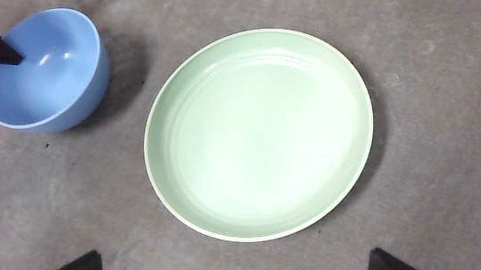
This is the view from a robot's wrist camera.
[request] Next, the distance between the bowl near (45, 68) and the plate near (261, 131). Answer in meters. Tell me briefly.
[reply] That's roughly 0.260 metres.
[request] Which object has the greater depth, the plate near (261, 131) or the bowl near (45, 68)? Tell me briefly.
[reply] The more distant is the bowl.
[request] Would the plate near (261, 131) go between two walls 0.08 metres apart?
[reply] no
